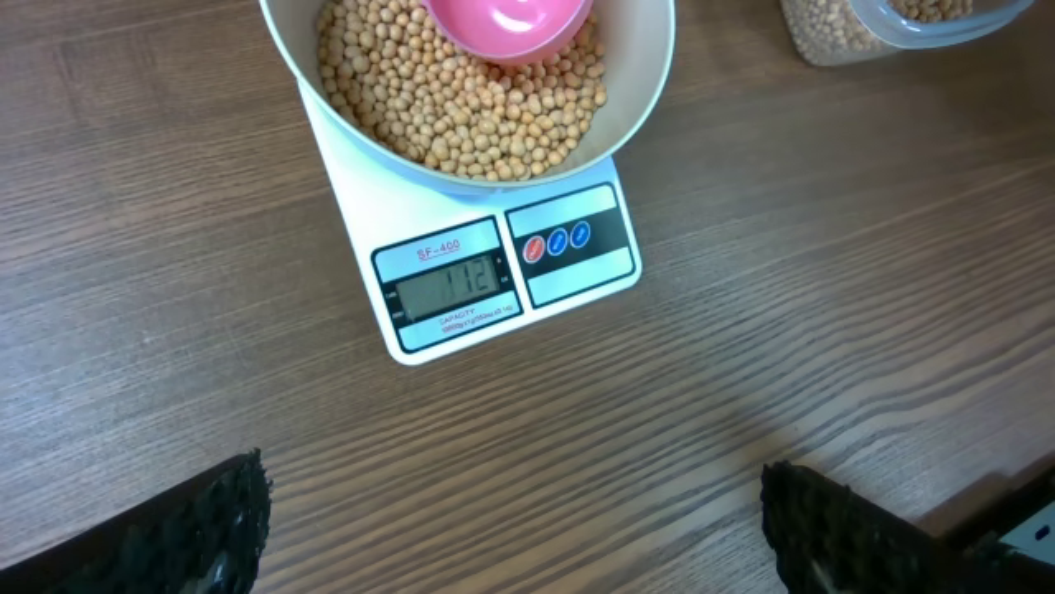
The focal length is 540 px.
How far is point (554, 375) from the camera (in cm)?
31.0
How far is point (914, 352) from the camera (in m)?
0.388
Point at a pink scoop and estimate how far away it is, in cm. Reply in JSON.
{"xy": [511, 32], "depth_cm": 25.0}
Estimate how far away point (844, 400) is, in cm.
36.7
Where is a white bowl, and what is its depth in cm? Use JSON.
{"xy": [635, 23], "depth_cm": 24.8}
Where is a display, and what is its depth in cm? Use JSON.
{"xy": [459, 282], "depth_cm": 28.1}
